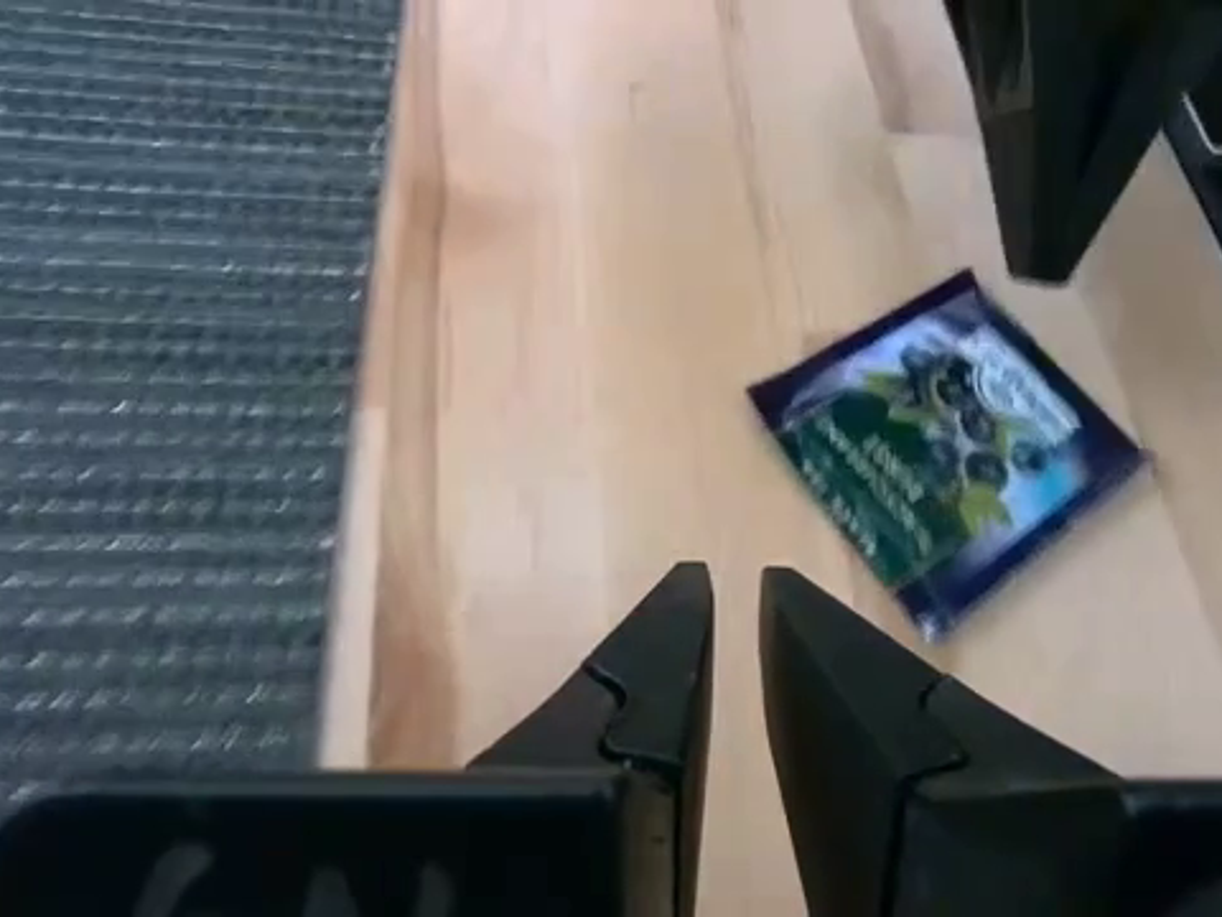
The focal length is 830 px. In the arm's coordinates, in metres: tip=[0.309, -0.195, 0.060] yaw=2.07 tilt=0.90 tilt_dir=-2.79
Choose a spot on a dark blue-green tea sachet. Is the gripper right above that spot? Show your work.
Dark blue-green tea sachet: pixel (955, 449)
Where the gripper would land: (679, 711)
Gap right in the picture ≈ 0.061 m
Gap up in the picture ≈ 0.058 m
Picture right, in the arm's axes = (cos(yaw), sin(yaw)) = (cos(2.07), sin(2.07)) = (-0.479, 0.878)
Picture up, in the arm's axes = (-sin(yaw), cos(yaw)) = (-0.878, -0.479)
Move = gap right * picture right + gap up * picture up = 0.061 * (-0.479, 0.878) + 0.058 * (-0.878, -0.479) = (-0.080, 0.026) m
New position = tip + move = (0.309, -0.195) + (-0.080, 0.026) = (0.229, -0.169) m
Distance to move = sqrt((-0.080)^2 + 0.026^2) = 0.084 m
Lined up (within 0.02 m)? 0.084 >= 0.02, so no
